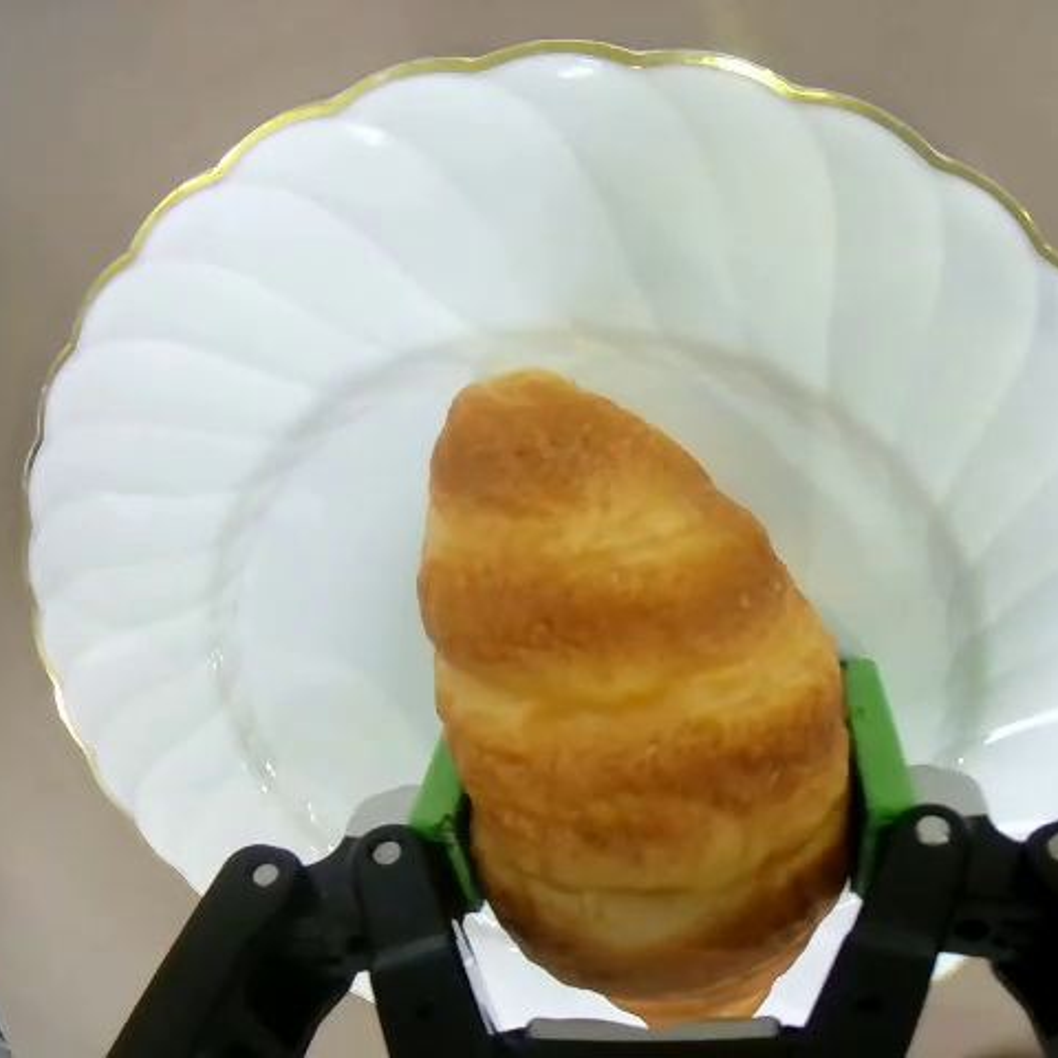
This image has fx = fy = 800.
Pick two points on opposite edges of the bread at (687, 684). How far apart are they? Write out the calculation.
True span ≈ 5.4 cm
Endpoints: (441, 724), (837, 661)
Span in pixels = √((837 - 441)² + (724 - 661)²) = 401 px
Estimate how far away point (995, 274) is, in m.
0.094
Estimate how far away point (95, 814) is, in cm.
16.8
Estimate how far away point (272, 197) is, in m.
0.091
